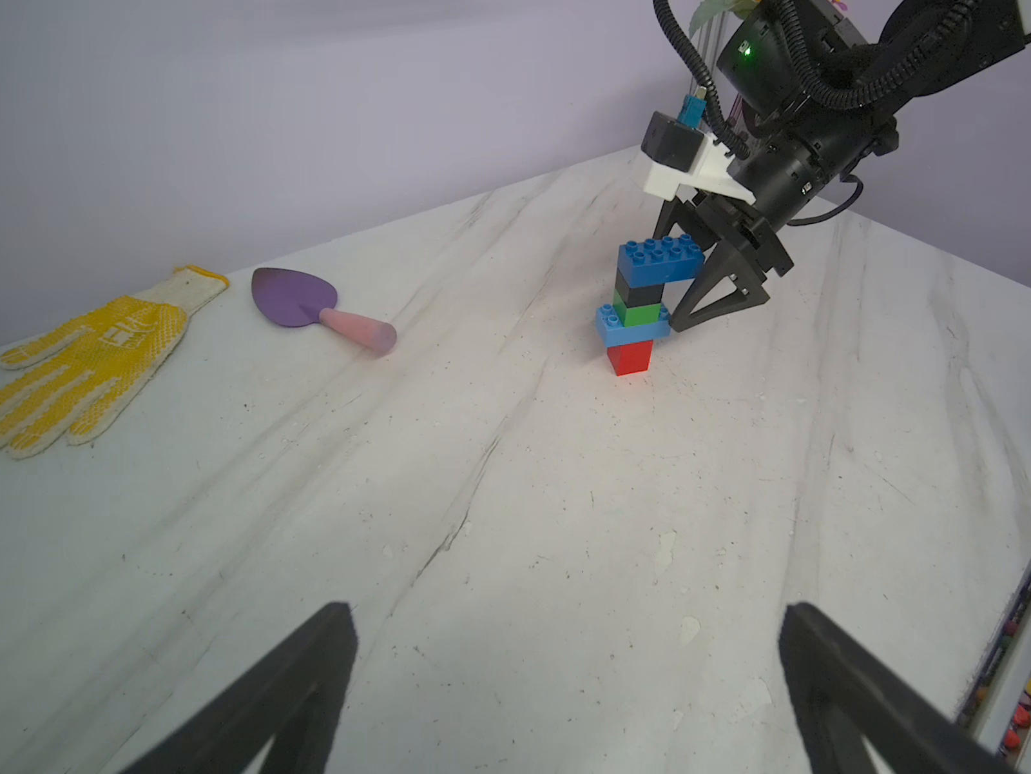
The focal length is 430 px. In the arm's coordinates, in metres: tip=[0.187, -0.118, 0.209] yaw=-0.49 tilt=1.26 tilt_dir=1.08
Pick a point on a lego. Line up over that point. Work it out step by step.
Lego: pixel (655, 262)
Spot straight below the gripper: (570, 758)
Offset right in the picture ≈ 0.065 m
Offset up in the picture ≈ 0.284 m
Picture right, in the arm's axes = (cos(yaw), sin(yaw)) = (cos(-0.49), sin(-0.49)) = (0.882, -0.471)
Picture up, in the arm's axes = (-sin(yaw), cos(yaw)) = (0.471, 0.882)
Move = offset right × picture right + offset up × picture up = 0.065 × (0.882, -0.471) + 0.284 × (0.471, 0.882) = (0.191, 0.220) m
Target = tip + move = (0.187, -0.118) + (0.191, 0.220) = (0.378, 0.102) m
Length of the move = √(0.191² + 0.220²) = 0.291 m
Lined up before moving (within 0.02 m)? 0.291 ≥ 0.02, so no
